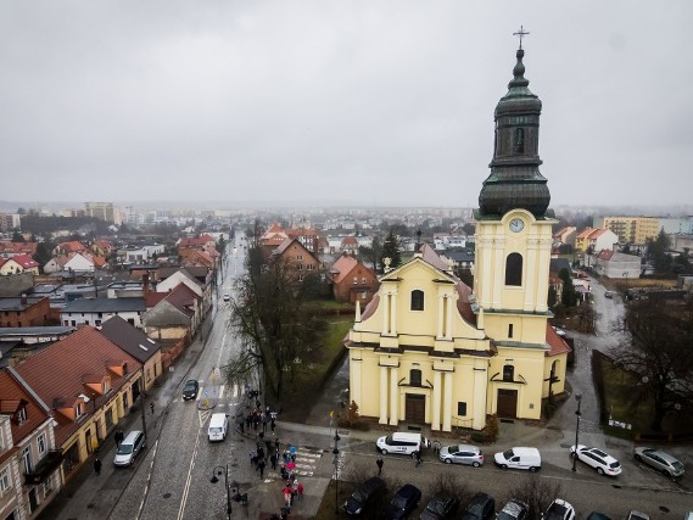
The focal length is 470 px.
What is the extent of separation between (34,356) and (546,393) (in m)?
33.9

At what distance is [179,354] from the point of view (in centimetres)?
4606

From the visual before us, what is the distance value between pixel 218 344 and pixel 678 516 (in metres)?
39.9

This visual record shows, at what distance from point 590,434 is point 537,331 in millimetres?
6974

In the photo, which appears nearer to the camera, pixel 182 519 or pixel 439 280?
pixel 182 519

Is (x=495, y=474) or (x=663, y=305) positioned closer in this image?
(x=495, y=474)

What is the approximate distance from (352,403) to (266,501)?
9.20 meters

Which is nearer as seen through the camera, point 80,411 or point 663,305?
point 80,411

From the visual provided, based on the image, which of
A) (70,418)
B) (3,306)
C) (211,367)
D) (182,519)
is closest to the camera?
(182,519)

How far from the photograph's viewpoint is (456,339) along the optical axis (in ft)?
97.4

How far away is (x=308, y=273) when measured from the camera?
77.1 meters

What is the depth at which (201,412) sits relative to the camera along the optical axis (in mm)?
33729

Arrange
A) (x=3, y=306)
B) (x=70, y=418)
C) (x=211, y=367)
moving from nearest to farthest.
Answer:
(x=70, y=418) < (x=211, y=367) < (x=3, y=306)

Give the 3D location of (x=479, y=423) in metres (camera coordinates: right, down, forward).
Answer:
(8.29, 10.22, 29.85)

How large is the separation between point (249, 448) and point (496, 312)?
17.9 metres

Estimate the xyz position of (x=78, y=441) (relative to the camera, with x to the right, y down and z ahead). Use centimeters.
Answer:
(-1547, 1049, 2686)

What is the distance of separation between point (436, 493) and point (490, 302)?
12.9 meters

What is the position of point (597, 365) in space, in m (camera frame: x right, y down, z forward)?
(21.60, 9.15, 41.44)

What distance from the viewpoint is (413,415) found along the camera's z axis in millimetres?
31298

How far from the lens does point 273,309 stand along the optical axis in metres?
36.8

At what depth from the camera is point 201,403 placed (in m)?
35.2

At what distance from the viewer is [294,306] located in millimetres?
38294

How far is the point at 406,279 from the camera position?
3000 centimetres
